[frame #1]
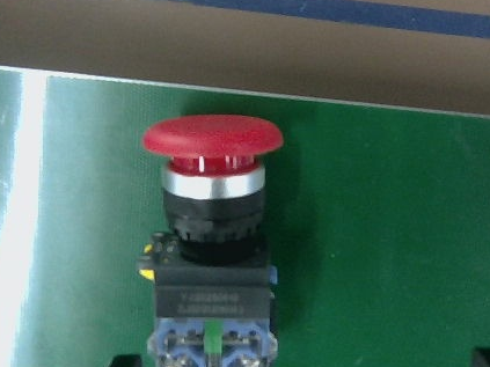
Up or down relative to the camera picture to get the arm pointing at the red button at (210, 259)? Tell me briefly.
Looks like up.
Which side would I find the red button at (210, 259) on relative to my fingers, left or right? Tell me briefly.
Left, that's it.
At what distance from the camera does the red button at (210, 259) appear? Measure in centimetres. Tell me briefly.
I'd estimate 15.6 cm.
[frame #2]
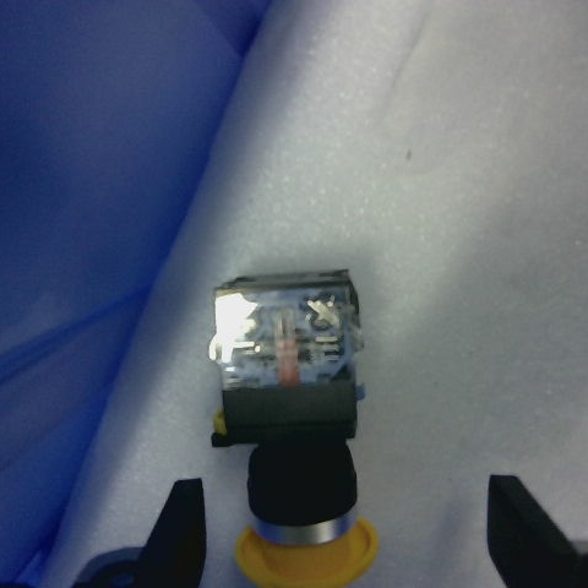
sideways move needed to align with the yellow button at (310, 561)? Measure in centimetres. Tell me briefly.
From here, 0.9 cm to the left.
